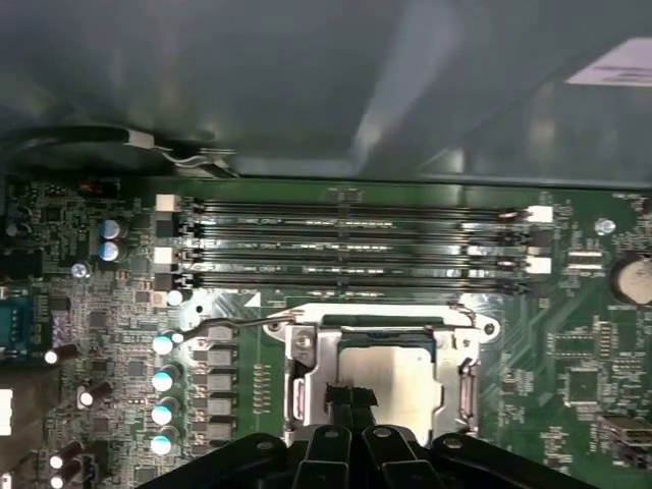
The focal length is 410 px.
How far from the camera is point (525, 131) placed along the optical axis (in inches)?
4.22

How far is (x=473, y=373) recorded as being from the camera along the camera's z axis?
0.17m

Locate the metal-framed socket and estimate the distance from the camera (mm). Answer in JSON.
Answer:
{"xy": [307, 378], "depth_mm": 168}

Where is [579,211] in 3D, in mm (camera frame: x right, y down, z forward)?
(116, -18, 182)

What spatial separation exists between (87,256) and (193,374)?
0.224 ft

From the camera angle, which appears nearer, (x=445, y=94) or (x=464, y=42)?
(x=464, y=42)

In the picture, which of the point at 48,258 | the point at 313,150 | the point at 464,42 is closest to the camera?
the point at 464,42

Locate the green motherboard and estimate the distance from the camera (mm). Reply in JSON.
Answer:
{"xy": [571, 337], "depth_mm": 182}

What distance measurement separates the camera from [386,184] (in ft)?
0.58

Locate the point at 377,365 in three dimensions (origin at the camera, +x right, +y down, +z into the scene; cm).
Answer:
(2.2, 4.8, 17.0)

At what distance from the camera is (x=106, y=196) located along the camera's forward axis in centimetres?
17.2

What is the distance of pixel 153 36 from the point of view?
0.07m

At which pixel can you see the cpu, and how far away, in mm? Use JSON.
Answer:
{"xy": [392, 378], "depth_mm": 170}

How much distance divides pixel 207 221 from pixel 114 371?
7.7 centimetres

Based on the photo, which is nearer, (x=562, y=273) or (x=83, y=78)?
(x=83, y=78)

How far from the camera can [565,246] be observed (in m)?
0.18

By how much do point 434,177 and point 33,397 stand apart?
0.18 m

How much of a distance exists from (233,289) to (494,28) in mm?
141

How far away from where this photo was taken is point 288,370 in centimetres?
17.0

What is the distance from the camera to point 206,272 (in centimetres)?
17.2
